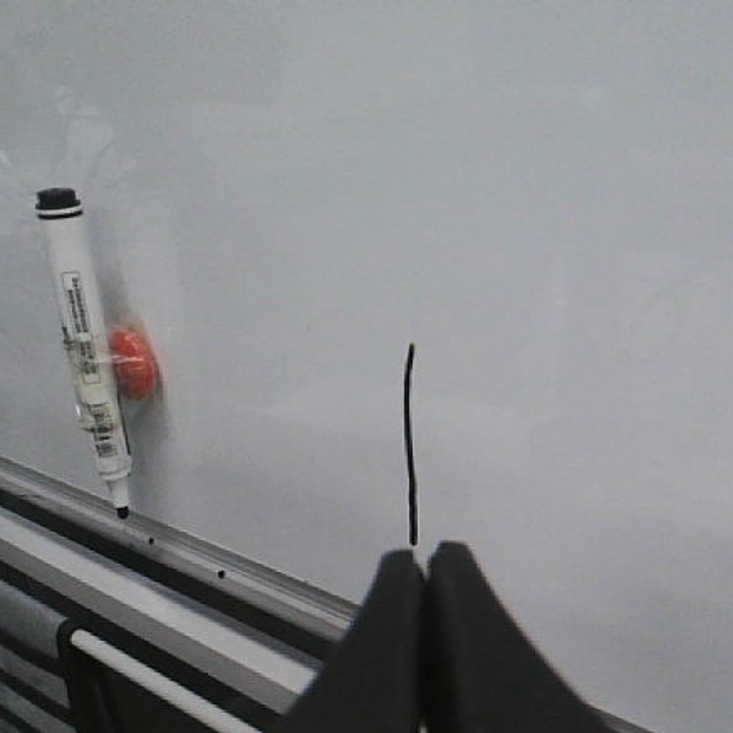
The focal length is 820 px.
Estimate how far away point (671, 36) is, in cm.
17.8
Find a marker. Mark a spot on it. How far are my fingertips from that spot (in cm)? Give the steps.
Where the fingertips would meet: at (434, 608), depth ~ 11.7 cm
Marker: at (59, 208), depth ~ 29.5 cm
Forward = object depth - fingertip depth = 29.5 - 11.7 = 17.8 cm
Right of the fingertips ~ -13.3 cm
Down from the fingertips ~ -9.5 cm
Total distance = sqrt(forward**2 + right**2 + down**2) = sqrt(17.8**2 + (-13.3)**2 + (-9.5)**2) = 24.2 cm
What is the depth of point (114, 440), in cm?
33.4
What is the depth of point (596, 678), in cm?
25.6
